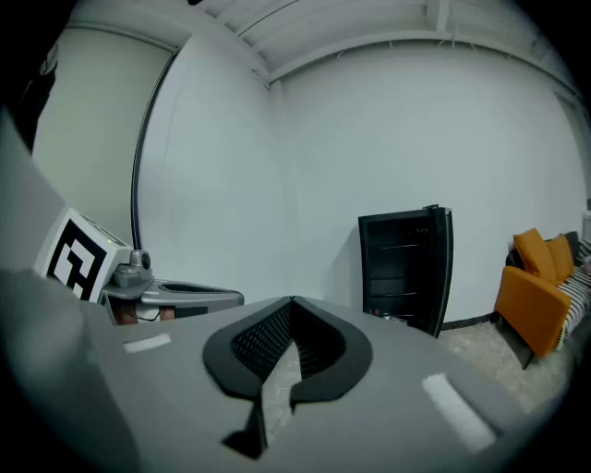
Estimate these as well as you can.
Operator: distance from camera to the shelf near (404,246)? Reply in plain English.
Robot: Around 0.763m.
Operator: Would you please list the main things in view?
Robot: Gripper, small black fridge, orange sofa with cushions, black-and-white marker, pale walls
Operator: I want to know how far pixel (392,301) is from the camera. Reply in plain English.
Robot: Around 0.796m.
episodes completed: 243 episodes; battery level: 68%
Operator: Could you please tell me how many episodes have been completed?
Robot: 243 episodes
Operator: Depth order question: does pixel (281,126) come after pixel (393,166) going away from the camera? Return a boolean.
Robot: true
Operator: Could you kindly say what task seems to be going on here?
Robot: The task isn't clear from this photo alone, though the gripper is facing a corner of the room with an open black fridge.
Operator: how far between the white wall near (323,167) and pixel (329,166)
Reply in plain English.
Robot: It comes to 0.045m.
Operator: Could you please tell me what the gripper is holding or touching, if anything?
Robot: The gripper doesn't appear to be holding or touching any object.
